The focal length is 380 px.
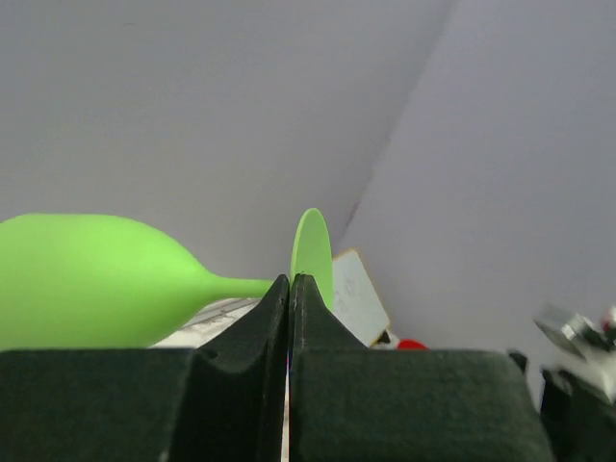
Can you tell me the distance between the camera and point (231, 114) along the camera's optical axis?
1.763 ft

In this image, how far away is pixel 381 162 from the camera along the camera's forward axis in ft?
2.966

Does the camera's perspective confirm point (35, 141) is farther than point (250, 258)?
No

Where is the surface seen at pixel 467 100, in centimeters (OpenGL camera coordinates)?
(32.3, 28.1, -77.8)

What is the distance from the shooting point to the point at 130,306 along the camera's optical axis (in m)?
0.170

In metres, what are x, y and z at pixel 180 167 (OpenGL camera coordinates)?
(-0.186, 0.097, -0.534)

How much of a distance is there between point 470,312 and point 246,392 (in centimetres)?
90.6

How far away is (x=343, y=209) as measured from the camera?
913 mm

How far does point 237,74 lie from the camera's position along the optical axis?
505 millimetres

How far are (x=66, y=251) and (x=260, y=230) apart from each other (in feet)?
1.875

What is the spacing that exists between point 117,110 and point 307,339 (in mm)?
444

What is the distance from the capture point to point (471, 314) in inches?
33.76

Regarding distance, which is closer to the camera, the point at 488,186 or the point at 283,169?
the point at 283,169

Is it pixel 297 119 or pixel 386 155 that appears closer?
pixel 297 119

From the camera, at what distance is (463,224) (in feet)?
2.738

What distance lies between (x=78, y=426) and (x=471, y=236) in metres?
0.880

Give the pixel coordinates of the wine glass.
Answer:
(87,279)

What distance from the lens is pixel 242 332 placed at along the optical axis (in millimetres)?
88
